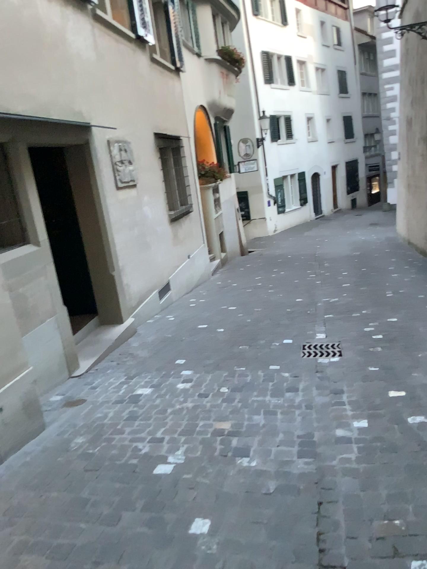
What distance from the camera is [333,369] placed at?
3.87 m

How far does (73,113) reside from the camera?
4855 mm

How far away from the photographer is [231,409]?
10.7ft

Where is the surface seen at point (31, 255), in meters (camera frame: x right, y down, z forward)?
(-1.50, -0.19, 3.90)

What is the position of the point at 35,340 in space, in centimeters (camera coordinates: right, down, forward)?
(-145, 51, 387)

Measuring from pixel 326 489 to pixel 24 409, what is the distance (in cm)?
190

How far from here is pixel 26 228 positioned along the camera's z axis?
3992 millimetres

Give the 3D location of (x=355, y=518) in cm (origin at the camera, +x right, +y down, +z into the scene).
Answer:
(61, 103, 202)

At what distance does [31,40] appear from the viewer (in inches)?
169

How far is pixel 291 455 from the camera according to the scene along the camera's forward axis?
2.58 meters

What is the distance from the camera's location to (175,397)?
3.55 meters

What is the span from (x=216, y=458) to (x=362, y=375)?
1.56m

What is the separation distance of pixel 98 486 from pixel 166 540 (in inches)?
22.9

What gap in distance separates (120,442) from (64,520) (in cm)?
75

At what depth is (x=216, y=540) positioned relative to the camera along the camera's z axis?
1.95m

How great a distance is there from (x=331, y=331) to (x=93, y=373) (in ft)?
7.96

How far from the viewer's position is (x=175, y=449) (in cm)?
274

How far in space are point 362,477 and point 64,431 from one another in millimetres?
1883
